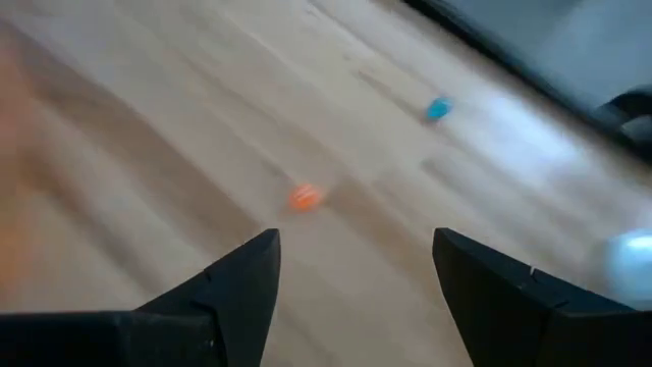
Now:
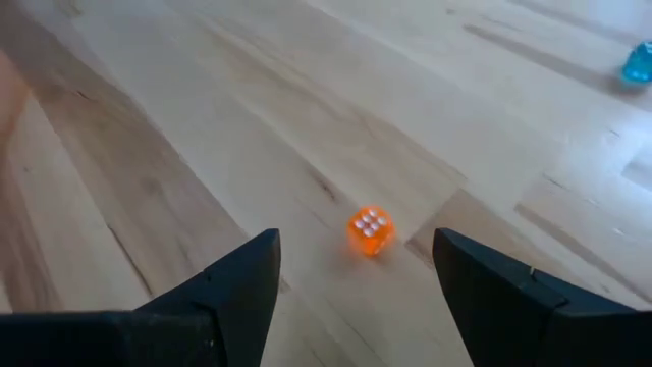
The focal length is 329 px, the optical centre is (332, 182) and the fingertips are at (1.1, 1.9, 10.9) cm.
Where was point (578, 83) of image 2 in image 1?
[408, 115]
